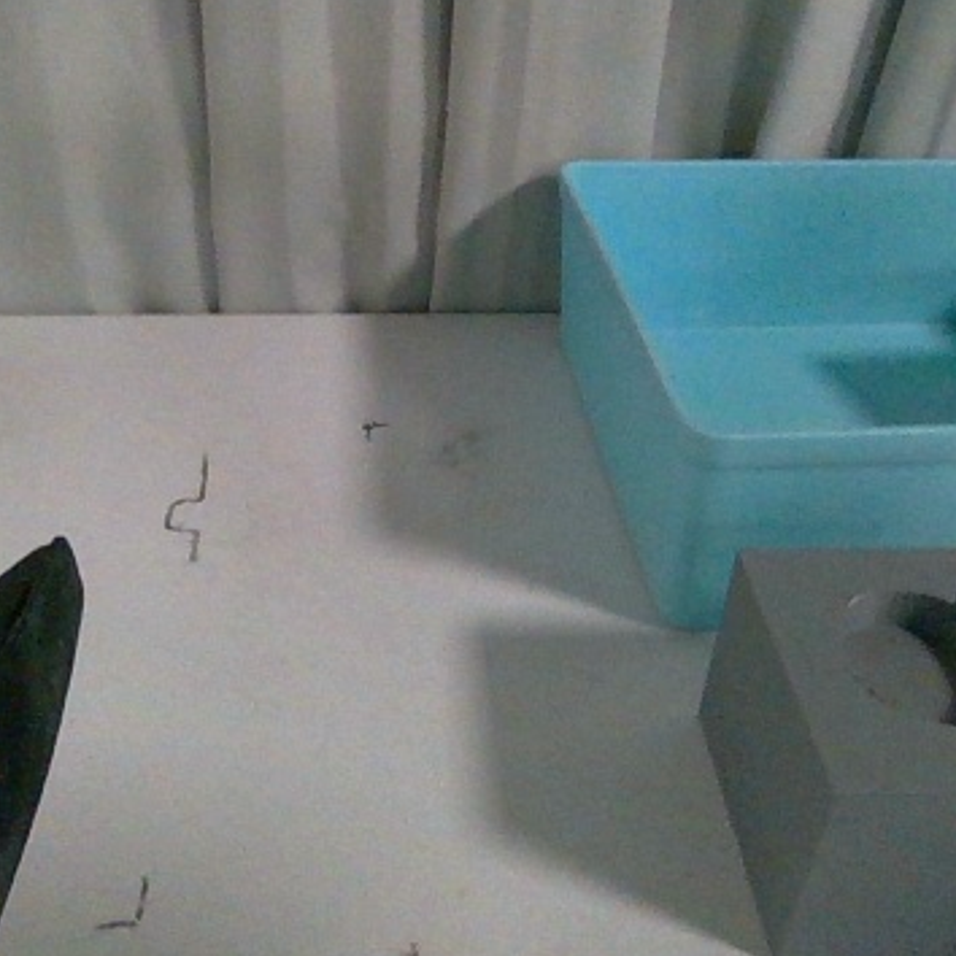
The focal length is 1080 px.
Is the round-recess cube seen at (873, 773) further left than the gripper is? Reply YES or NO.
NO
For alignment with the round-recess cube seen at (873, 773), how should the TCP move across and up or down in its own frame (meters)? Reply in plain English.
To line the gripper up with the round-recess cube seen at (873, 773) in its own frame, it should move 0.112 meters to the right and 0.165 meters down.
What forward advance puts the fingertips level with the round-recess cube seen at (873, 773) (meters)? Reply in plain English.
Ignoring sideways offset, the round-recess cube seen at (873, 773) is ahead of the fingertips along the gripper's axis by 0.102 meters.
